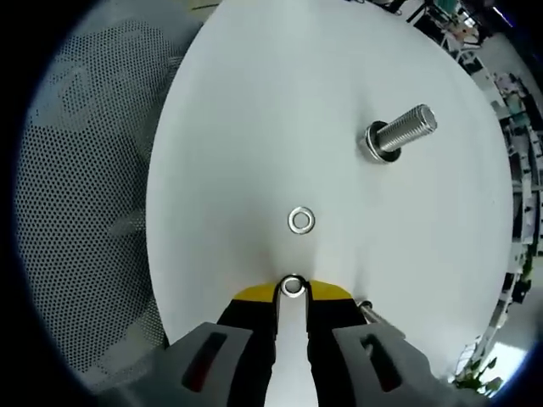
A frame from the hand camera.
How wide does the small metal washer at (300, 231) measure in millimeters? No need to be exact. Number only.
19
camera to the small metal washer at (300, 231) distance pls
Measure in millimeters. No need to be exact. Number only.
126
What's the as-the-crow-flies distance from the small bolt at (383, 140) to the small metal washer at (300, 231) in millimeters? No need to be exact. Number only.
93
